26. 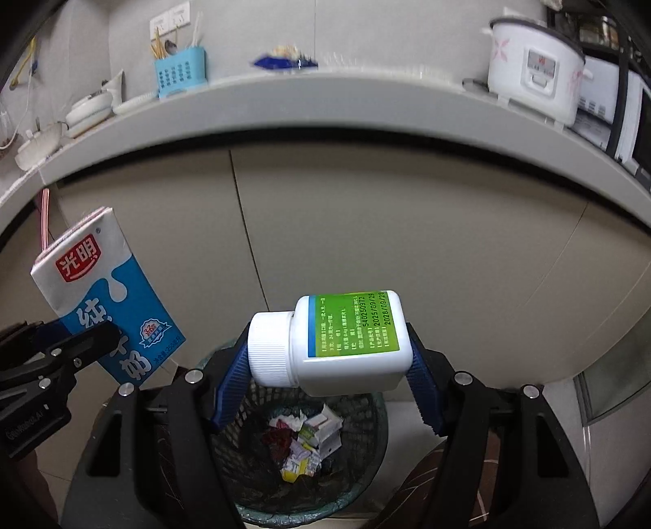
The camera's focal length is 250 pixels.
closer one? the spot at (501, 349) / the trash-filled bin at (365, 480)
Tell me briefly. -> The trash-filled bin at (365, 480) is in front.
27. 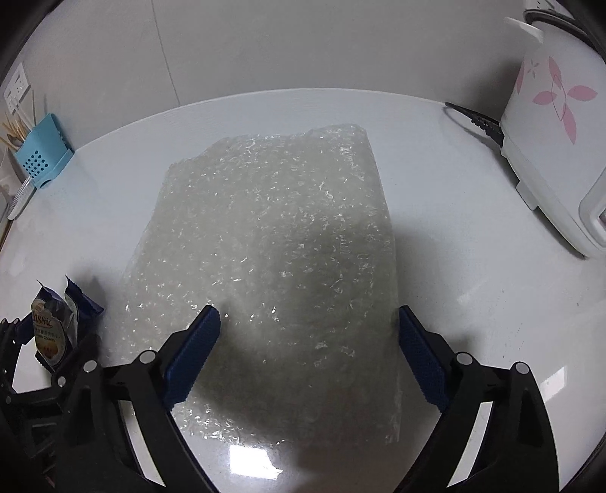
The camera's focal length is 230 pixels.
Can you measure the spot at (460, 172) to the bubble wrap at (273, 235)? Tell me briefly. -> It's about 18.3 cm.
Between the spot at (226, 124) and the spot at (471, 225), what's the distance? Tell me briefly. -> Somewhere around 26.2 cm.
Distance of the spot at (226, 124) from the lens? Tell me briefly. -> Estimated at 22.6 cm.
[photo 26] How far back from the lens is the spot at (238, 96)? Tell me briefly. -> About 14.2 cm.
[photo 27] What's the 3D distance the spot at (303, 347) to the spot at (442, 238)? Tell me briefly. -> I'd say 11.6 cm.
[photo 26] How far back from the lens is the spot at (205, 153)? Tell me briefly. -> 19.4 cm.
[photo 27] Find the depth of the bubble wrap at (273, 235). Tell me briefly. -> About 14.2 cm from the camera.
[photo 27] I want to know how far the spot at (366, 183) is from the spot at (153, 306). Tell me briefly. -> I'd say 17.1 cm.
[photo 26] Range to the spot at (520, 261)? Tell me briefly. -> 23.4 cm, roughly.
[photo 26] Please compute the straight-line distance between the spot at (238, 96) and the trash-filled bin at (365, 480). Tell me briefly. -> About 38.9 cm, straight-line.
